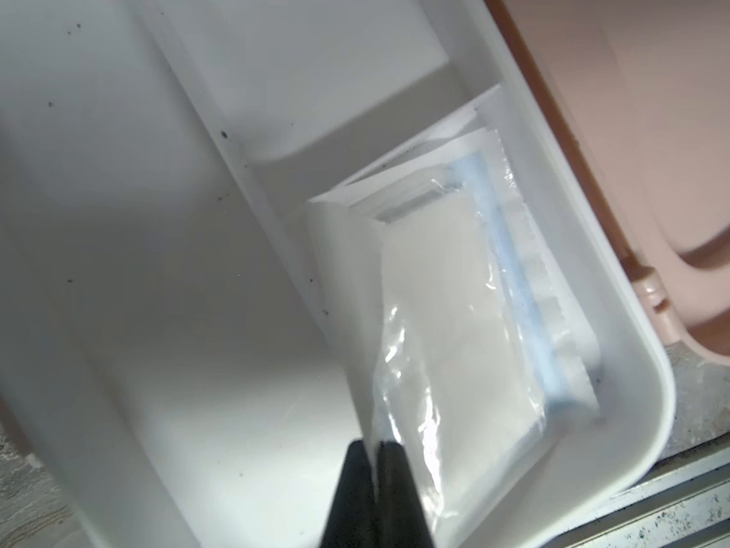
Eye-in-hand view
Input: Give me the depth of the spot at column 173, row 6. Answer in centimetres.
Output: I'd say 12.7 cm.
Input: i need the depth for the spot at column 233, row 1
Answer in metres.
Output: 0.127 m.
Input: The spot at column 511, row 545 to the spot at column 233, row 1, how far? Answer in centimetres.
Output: I get 16.9 cm.
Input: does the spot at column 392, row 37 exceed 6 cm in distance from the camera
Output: yes
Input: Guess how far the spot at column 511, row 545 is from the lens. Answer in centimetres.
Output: I'd estimate 12.6 cm.
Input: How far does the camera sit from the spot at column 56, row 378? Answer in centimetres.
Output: Somewhere near 12.8 cm.
